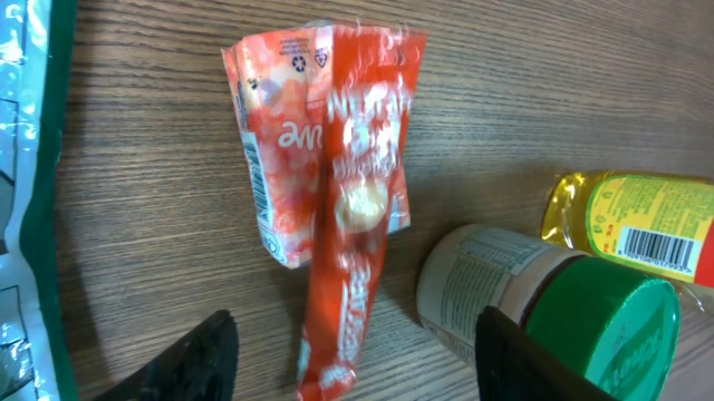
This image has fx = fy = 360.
> Is the camera more than 200 millimeters away from point [79, 350]?
no
> Which is further off, point [454, 305] or point [95, 241]?
point [454, 305]
> Point [691, 89] or point [114, 110]: which one is farther away from the camera?
point [691, 89]
> depth from camera for point [239, 179]
134 millimeters
> If I drew a straight line from point [691, 89] to point [95, 241], how long would it be?
403 millimeters
> How distant is point [454, 305] from point [114, 110]?
144 millimeters
